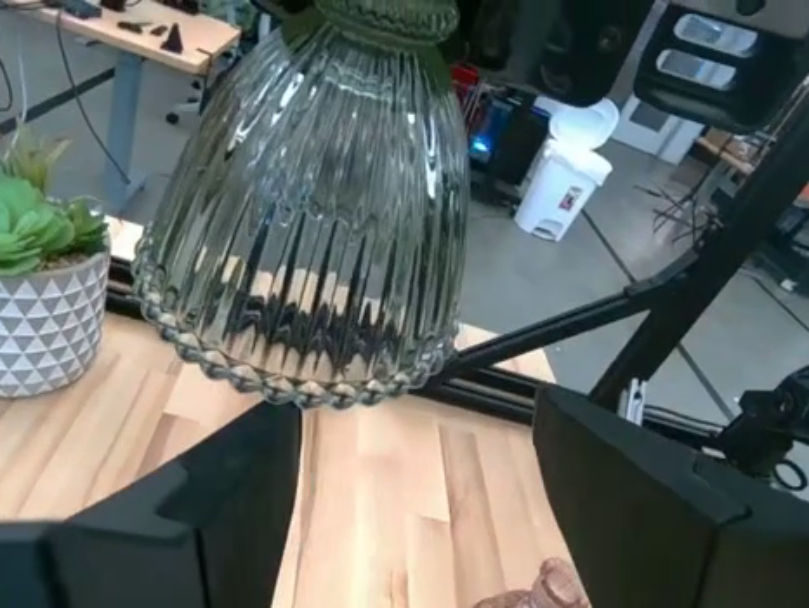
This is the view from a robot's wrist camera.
Left or right: which way must the jaws travel to line up with the white patterned pot @ (9, 285)?
=> Left
What's the z-distance of the white patterned pot @ (9, 285) from the camera? No need to be exact. Write numbers in words.
=> Forty centimetres
